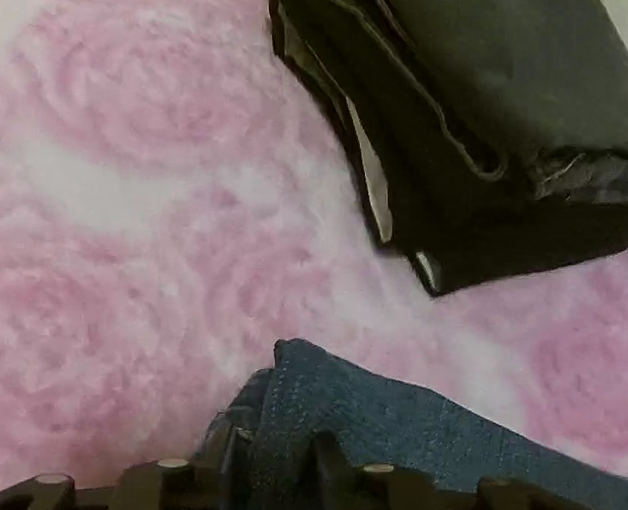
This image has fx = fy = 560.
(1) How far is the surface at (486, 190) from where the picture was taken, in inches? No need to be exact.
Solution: 9 inches.
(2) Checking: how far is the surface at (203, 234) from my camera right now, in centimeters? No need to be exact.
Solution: 21 centimeters.
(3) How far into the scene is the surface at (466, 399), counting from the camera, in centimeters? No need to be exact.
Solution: 23 centimeters.
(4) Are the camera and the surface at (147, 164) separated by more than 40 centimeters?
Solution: No.
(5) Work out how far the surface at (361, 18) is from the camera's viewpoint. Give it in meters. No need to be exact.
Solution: 0.26 meters.
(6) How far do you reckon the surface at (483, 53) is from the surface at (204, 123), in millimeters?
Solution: 131 millimeters.
